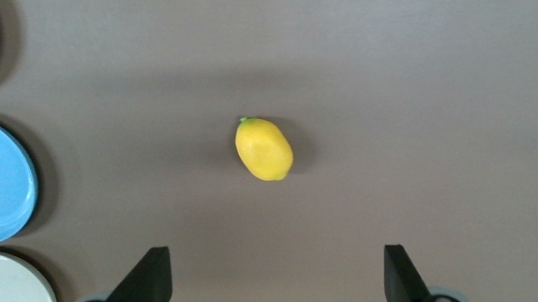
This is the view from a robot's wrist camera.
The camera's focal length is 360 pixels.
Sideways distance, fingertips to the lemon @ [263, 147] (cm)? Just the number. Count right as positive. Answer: -3.4
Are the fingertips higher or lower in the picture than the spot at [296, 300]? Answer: higher
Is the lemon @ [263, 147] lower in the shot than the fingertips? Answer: no
